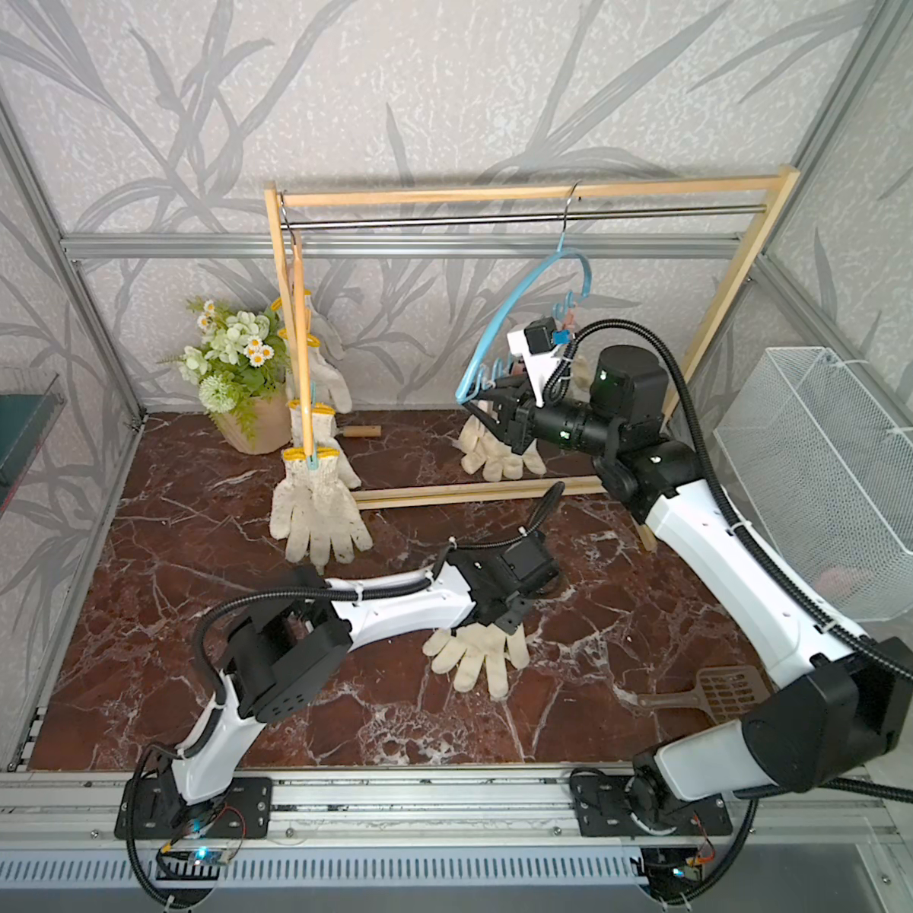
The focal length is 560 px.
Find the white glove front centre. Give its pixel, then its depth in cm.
(323, 375), 89.9 cm
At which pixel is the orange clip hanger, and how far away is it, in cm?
(300, 278), 65.9 cm
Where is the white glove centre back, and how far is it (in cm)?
(319, 326), 97.6 cm
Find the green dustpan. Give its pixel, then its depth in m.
(4, 434), 0.764 m
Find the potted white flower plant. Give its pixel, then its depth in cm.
(236, 361), 89.1 cm
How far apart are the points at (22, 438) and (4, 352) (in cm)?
24.6
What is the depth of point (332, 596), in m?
0.53
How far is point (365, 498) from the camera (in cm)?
107.0
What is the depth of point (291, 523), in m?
0.83
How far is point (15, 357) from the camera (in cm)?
88.1
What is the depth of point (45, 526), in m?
0.95
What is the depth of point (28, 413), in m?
0.72
